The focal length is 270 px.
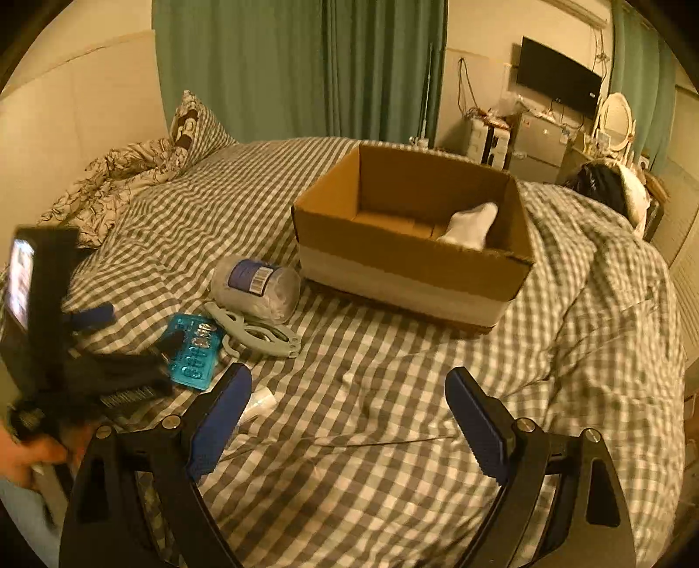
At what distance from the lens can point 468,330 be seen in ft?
0.86

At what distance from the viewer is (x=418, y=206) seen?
37.5 centimetres

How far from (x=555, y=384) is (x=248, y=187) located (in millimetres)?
577

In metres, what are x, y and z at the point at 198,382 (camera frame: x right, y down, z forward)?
(-0.147, 0.087, 0.221)

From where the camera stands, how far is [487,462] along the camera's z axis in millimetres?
66

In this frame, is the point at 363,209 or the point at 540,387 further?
the point at 363,209

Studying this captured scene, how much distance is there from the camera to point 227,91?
2.832 ft

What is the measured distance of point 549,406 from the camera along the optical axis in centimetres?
19.9

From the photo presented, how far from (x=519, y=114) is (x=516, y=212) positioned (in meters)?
1.71

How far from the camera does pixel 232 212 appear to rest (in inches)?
16.53

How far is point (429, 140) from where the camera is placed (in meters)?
1.89

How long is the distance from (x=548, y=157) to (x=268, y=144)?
69.74 inches

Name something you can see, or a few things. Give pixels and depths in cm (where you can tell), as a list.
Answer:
- crumpled duvet (117, 179)
- white sock (472, 225): 27.4 cm
- open cardboard box (410, 261): 22.0 cm

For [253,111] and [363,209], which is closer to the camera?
[363,209]

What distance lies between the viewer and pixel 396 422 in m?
0.20

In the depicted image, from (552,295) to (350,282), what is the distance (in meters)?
0.28

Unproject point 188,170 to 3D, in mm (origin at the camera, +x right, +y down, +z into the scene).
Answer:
(-421, -319, 559)

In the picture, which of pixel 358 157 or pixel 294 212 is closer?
pixel 294 212
